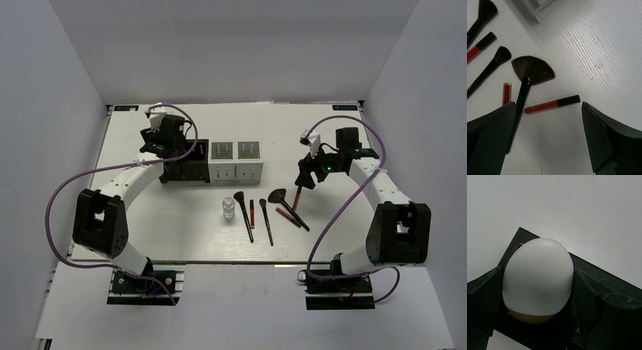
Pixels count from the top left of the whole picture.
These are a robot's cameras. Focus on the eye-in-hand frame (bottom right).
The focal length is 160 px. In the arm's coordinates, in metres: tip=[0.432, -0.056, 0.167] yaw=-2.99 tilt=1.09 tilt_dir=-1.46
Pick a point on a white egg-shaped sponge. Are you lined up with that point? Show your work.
White egg-shaped sponge: at (537, 269)
Where the gripper would land if lowered vertically: (537, 270)
Error right in the image ≈ -0.001 m
Error up in the image ≈ -0.001 m
Image right, in the arm's axes = (cos(yaw), sin(yaw)) = (cos(-2.99), sin(-2.99)) = (-0.989, -0.151)
Image up, in the arm's axes = (-sin(yaw), cos(yaw)) = (0.151, -0.989)
Move = error right × image right + error up × image up = -0.001 × (-0.989, -0.151) + (-0.001) × (0.151, -0.989) = (0.001, 0.001) m
Goal = tip + move = (0.432, -0.056) + (0.001, 0.001) = (0.433, -0.055) m
Distance to move = √(0.001² + 0.001²) = 0.001 m
Lined up (within 0.02 m)? 0.001 < 0.02, so yes
